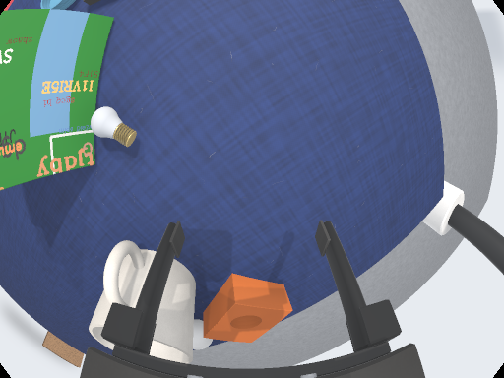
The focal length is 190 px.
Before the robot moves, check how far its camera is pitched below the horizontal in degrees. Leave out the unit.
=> 65
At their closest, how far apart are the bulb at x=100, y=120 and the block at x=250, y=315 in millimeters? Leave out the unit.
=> 142
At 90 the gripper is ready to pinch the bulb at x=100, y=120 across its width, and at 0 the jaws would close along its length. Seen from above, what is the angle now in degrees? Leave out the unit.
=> 36
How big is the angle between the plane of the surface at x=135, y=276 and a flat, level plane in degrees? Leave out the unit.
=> 90
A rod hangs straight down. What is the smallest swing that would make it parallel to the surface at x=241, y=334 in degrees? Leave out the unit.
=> 90
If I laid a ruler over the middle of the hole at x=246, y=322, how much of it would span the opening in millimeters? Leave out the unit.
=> 32
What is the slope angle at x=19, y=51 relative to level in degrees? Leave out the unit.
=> 52
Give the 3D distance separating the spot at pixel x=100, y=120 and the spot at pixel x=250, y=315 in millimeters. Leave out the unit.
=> 223
